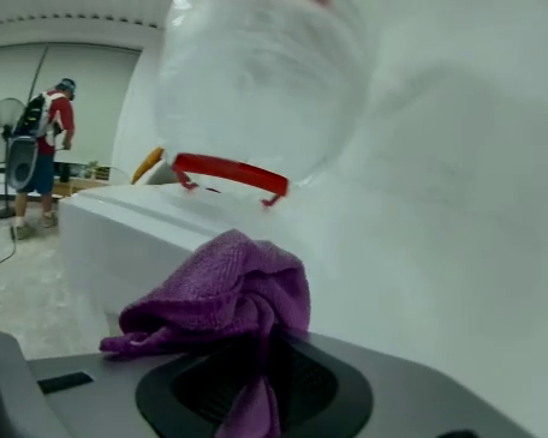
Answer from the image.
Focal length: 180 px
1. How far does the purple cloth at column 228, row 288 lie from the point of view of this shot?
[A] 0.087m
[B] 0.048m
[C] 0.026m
A
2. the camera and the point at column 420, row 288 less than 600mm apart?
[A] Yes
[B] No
A
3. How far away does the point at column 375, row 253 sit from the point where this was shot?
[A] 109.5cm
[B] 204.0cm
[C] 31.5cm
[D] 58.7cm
C
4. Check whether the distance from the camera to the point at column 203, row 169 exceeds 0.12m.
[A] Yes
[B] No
A
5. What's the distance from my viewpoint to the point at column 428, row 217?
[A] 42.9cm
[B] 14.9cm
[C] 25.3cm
C
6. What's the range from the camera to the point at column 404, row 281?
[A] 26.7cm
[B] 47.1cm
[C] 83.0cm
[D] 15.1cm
A
